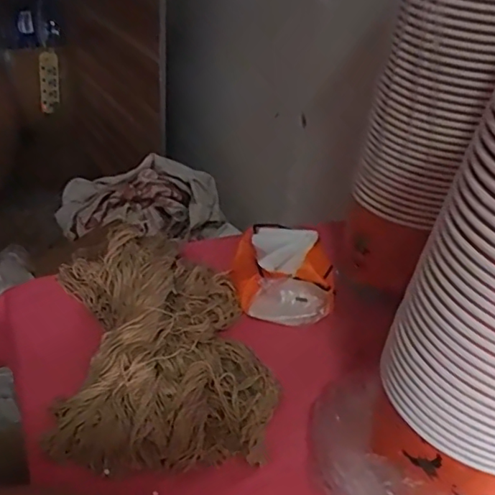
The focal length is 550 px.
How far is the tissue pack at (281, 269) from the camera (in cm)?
69.5
